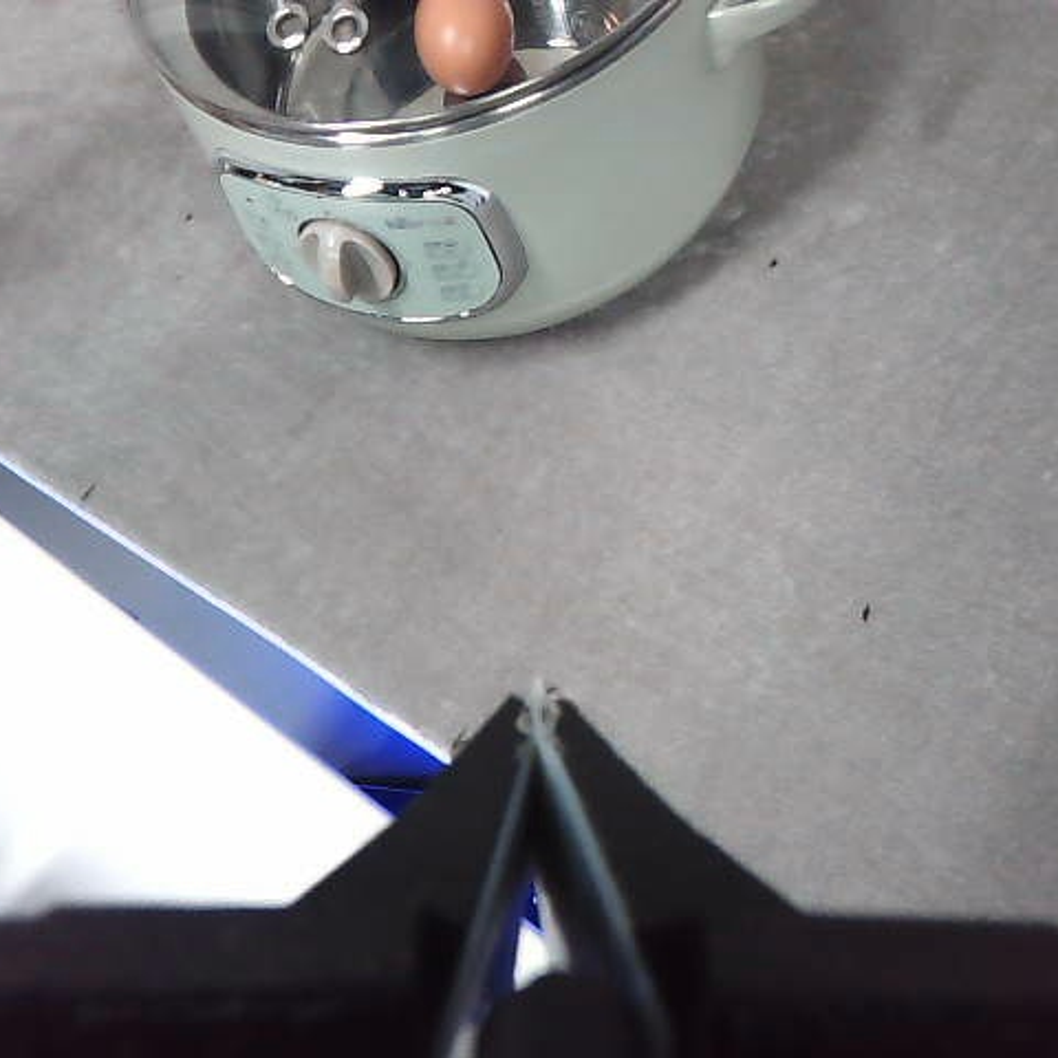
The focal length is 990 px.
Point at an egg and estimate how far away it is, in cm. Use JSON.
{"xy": [463, 34], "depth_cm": 40.8}
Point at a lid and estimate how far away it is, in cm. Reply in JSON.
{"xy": [325, 71], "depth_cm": 45.6}
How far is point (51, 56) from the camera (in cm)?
58.5
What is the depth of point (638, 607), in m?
0.388
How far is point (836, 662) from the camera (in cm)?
36.5
